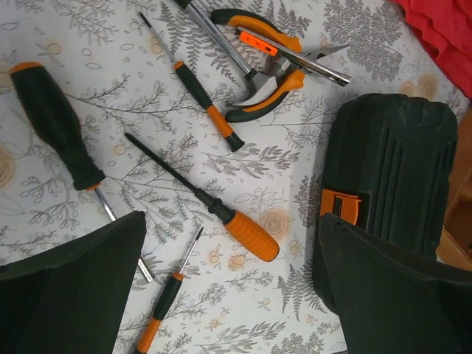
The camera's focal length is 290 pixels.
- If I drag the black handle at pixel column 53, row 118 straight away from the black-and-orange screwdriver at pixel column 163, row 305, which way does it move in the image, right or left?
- Left.
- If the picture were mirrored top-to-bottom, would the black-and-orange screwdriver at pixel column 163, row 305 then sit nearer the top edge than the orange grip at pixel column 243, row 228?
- Yes.
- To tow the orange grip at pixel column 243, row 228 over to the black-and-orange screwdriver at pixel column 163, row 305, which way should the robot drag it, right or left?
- Left.
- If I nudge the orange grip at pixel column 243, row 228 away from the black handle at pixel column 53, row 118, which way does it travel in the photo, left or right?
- Right.
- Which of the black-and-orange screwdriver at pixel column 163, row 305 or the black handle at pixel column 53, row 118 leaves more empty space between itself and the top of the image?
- The black-and-orange screwdriver.
